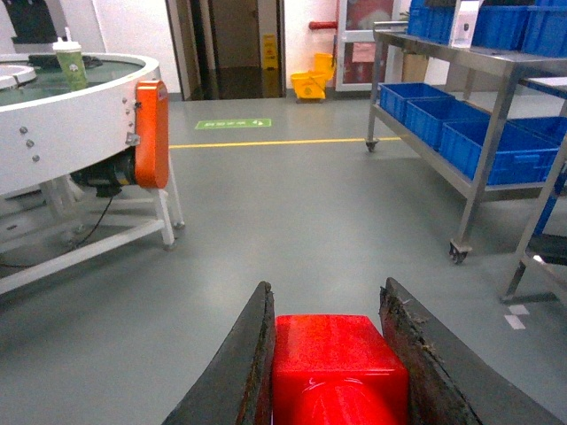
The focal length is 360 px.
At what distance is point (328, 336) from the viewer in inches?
3.55

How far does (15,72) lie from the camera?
62.19 inches

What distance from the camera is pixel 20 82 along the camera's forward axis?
1.52 meters

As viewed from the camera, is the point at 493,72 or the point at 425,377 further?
the point at 493,72

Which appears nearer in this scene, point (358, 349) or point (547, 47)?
point (358, 349)

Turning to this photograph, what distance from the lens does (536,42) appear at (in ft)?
4.87

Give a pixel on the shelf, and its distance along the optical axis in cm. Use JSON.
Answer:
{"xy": [483, 189], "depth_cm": 148.3}

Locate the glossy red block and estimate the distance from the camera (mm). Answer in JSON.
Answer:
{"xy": [337, 363], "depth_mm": 81}

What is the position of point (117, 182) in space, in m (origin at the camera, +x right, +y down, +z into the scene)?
(-0.703, -0.159, 1.469)

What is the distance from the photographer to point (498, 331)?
4.437 feet

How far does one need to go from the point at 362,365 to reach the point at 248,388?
0.03 m

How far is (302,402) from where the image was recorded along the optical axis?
0.242ft

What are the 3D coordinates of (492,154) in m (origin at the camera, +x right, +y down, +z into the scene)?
(0.812, -0.266, 1.401)

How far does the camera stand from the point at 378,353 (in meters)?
0.09

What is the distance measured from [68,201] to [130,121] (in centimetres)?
75.9

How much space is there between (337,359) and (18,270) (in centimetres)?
199.3

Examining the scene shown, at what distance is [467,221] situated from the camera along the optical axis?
1.56m

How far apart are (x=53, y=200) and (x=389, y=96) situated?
213.3 cm

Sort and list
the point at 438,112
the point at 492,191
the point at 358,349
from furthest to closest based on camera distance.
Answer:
the point at 438,112
the point at 492,191
the point at 358,349
